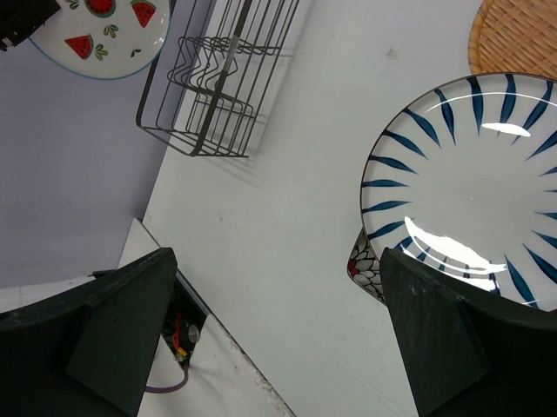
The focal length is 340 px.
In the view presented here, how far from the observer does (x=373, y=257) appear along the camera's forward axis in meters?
0.352

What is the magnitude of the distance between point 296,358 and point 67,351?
38.9 centimetres

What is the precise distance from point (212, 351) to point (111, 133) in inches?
19.63

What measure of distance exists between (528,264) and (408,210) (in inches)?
4.03

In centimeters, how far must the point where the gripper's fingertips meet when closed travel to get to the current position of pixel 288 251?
31.6

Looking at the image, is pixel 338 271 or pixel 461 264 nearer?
pixel 461 264

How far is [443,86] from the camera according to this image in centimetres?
29.4

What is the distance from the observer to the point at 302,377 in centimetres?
41.3

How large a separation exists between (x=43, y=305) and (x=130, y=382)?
39 millimetres

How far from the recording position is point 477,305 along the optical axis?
8.1cm

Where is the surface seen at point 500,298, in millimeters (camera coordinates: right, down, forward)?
(59, 24, 89)

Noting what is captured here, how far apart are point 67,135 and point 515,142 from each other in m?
0.740

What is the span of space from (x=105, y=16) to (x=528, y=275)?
589mm

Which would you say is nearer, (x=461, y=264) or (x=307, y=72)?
(x=461, y=264)

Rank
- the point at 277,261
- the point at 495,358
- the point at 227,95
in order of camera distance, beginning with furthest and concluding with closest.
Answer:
1. the point at 227,95
2. the point at 277,261
3. the point at 495,358

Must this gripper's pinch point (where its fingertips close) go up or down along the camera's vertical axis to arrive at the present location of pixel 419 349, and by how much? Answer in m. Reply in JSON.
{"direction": "down", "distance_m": 0.024}

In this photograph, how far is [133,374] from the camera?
0.353 feet

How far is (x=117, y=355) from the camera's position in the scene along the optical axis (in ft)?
0.319

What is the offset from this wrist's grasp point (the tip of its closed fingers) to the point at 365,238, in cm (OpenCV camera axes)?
(9.3, 1.2, 20.5)

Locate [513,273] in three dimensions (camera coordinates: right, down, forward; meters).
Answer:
(0.188, 0.052, 0.268)

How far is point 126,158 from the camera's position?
77.0cm

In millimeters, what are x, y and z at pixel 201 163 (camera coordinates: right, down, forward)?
(-142, -84, 660)

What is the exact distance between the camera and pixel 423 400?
104 mm

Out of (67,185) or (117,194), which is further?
(117,194)

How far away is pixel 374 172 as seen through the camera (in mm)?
345

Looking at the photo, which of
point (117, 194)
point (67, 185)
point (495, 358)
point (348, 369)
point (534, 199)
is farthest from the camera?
point (117, 194)

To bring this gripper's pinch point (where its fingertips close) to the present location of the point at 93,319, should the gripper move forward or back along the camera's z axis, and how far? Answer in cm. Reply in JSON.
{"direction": "back", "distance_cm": 6.4}
